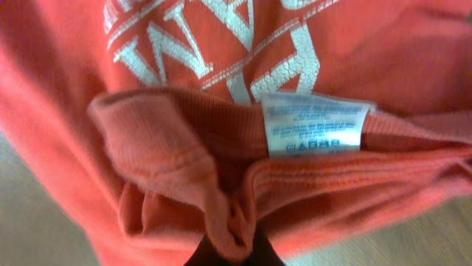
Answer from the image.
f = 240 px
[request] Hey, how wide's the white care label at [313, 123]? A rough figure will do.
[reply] 1 in
